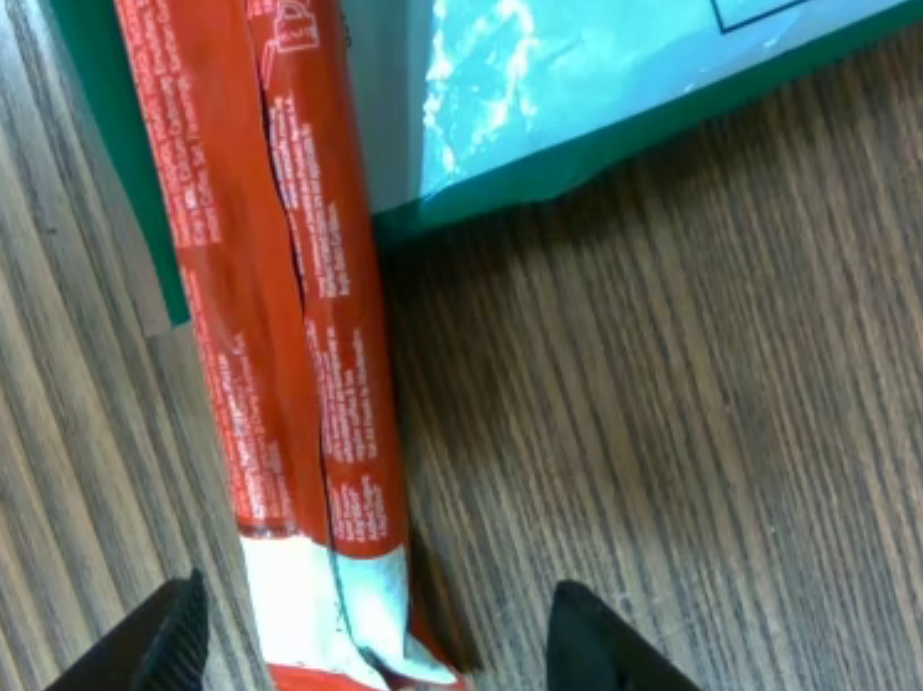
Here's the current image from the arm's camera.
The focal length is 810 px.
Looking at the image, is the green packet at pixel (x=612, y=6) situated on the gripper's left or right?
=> Hmm, right.
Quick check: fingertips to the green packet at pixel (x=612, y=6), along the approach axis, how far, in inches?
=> Still 0.8 in.
